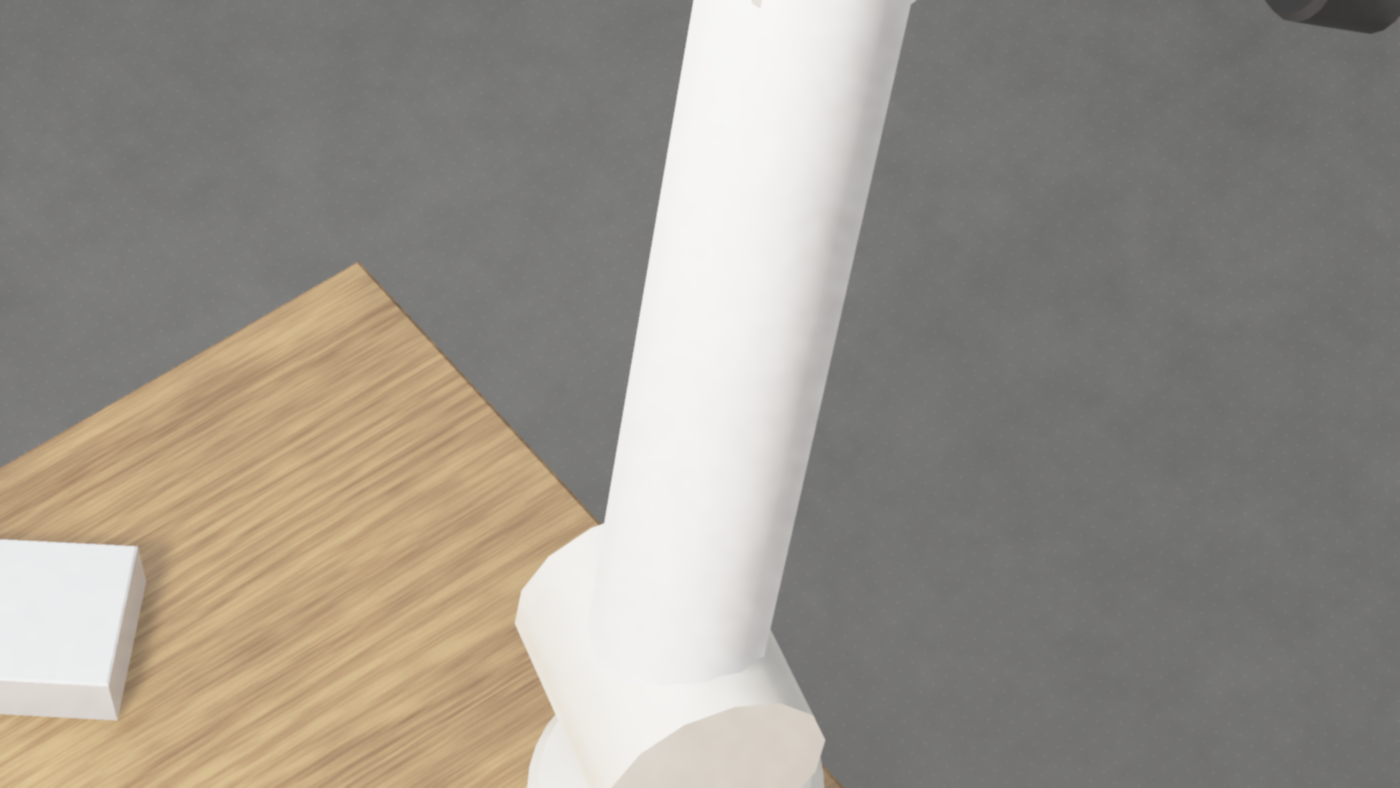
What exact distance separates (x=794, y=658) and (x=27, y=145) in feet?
2.04

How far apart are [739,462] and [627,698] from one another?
0.397 feet

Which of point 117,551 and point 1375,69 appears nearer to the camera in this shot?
point 117,551

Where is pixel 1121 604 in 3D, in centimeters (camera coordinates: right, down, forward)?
(23.9, 12.0, 232.4)

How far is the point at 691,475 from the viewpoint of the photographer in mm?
1238

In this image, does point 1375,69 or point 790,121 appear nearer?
point 790,121

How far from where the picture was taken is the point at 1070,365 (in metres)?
2.43

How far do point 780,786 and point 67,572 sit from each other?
0.961 feet

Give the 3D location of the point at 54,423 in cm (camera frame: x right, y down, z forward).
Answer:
(-38.4, 1.8, 243.1)

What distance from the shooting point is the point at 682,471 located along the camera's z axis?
123.8cm

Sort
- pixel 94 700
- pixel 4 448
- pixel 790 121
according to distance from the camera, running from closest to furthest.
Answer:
pixel 790 121, pixel 94 700, pixel 4 448

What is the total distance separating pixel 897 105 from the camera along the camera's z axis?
2563 mm

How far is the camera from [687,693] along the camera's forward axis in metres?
1.31

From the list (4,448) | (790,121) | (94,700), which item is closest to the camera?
(790,121)

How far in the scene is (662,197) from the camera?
1.18 meters

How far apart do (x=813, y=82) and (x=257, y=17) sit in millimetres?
1557

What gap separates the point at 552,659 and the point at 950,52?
4.251 ft

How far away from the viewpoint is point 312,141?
2.56m

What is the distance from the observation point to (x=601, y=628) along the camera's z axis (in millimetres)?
1317

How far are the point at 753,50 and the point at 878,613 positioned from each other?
1.24m

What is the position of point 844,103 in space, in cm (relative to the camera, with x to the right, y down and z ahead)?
(4.0, -8.0, 112.2)

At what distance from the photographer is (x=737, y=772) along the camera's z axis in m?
1.34
